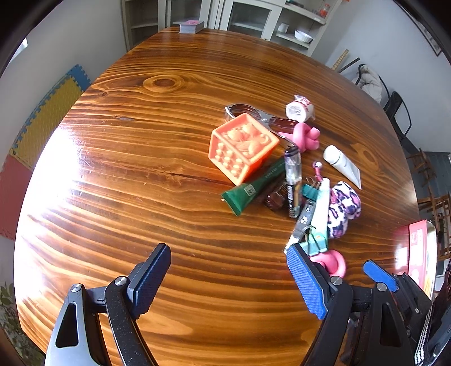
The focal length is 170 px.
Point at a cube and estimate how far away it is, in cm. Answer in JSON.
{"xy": [242, 148], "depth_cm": 16.4}
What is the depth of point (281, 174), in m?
0.204
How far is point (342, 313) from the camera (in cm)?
4.8
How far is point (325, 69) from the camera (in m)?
0.430
